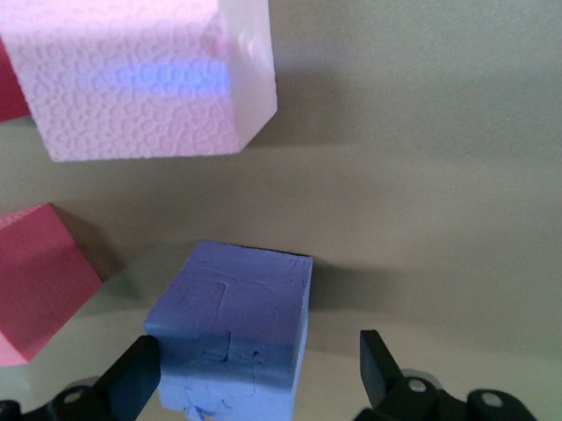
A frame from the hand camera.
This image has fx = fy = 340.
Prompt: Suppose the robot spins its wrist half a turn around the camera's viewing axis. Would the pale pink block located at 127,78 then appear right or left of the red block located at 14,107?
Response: Left.

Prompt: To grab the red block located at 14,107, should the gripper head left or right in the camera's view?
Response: Left.

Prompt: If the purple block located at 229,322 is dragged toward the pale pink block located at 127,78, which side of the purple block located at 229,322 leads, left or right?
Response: Left.

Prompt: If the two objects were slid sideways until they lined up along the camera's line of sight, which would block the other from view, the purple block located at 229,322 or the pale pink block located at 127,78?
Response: The pale pink block.

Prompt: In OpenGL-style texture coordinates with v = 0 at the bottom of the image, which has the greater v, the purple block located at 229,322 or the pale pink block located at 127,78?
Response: The pale pink block.

